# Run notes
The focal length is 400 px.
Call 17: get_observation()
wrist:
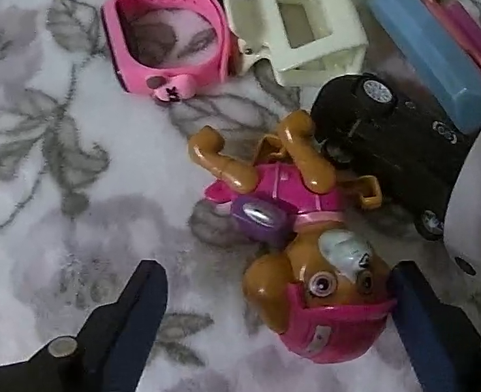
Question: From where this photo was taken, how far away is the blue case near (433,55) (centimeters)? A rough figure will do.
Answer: 12

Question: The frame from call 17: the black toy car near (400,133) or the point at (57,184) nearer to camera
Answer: black toy car near (400,133)

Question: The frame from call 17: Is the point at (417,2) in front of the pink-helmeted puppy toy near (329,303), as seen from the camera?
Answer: no

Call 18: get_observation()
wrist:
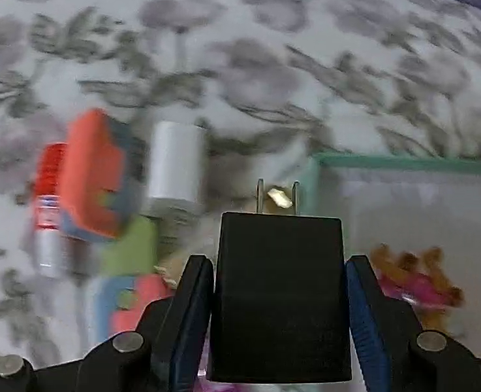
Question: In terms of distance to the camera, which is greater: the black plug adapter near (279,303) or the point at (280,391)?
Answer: point at (280,391)

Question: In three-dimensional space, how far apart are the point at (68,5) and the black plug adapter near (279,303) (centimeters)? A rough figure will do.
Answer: 30

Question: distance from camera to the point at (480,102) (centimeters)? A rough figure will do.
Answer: 29

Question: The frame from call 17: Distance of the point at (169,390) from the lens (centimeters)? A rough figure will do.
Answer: 13

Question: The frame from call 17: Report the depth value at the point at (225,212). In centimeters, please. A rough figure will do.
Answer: 15

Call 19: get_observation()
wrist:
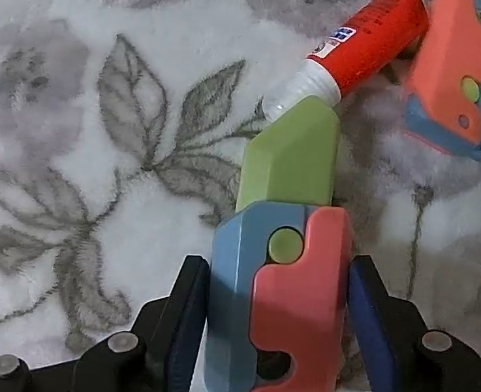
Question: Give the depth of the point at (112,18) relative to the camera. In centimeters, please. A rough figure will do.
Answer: 15

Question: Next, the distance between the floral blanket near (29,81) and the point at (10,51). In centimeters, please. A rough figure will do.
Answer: 2

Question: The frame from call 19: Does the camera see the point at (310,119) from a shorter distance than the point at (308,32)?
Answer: yes

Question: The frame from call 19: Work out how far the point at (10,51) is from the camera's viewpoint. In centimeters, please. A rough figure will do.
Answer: 14

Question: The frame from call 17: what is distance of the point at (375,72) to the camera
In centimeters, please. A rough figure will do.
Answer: 15

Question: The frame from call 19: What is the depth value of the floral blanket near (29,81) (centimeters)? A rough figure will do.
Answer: 14

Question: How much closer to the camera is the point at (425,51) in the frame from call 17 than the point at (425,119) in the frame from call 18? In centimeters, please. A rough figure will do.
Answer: 15

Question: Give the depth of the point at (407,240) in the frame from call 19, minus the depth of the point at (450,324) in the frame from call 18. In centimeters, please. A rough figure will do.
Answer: -8

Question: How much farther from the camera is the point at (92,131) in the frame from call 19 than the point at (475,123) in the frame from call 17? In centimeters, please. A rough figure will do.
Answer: 2

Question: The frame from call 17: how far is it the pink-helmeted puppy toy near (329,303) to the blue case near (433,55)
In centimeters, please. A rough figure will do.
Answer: 9

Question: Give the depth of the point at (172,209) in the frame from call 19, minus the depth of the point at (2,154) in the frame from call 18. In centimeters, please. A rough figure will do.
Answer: -9

